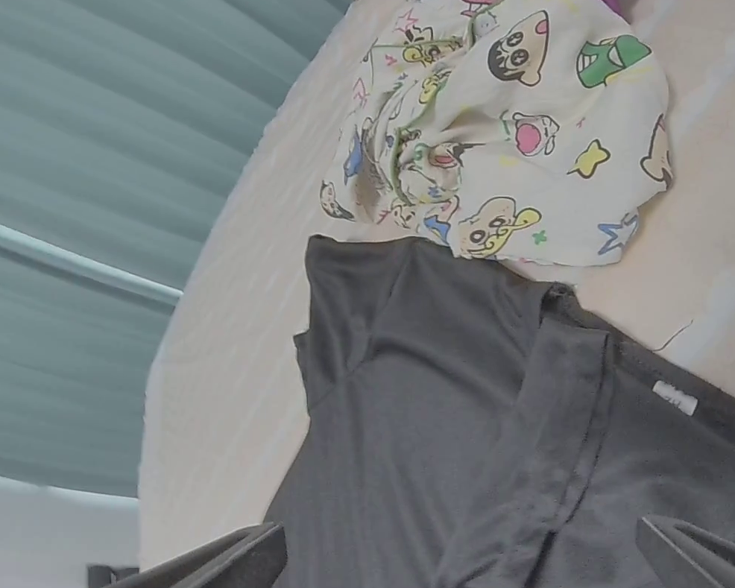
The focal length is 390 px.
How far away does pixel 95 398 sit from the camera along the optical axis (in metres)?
1.744

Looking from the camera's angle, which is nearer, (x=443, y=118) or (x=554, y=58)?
(x=554, y=58)

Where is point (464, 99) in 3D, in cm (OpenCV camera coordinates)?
(5.8, -12.6, 23.2)

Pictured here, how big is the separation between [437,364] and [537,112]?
0.177m

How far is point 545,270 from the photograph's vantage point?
0.679ft

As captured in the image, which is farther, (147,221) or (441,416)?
(147,221)

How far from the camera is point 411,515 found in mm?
220

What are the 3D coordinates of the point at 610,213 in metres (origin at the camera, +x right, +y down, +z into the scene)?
(0.110, -0.040, 0.156)

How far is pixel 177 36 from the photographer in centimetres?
114.8

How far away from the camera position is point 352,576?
24.1cm

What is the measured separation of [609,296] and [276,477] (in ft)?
1.171

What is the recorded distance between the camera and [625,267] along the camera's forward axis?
0.557 ft

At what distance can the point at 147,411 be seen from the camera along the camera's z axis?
52.05 inches

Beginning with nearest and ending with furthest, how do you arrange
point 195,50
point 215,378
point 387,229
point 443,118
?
point 443,118
point 387,229
point 215,378
point 195,50

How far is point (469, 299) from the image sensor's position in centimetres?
23.2

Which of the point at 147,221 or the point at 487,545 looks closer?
the point at 487,545

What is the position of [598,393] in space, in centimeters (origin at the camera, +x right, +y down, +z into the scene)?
(10.6, 4.5, 15.4)

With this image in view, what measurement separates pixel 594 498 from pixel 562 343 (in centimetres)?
7.6

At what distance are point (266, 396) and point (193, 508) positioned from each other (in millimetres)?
317

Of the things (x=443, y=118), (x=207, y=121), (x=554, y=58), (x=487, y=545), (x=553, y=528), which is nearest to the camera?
(x=553, y=528)

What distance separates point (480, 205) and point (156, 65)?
1.437 metres

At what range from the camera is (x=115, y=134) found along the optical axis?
4.094 feet

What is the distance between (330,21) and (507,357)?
1491mm
